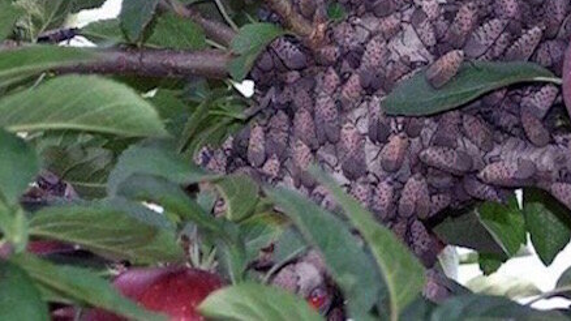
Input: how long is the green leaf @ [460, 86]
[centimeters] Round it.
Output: 8cm
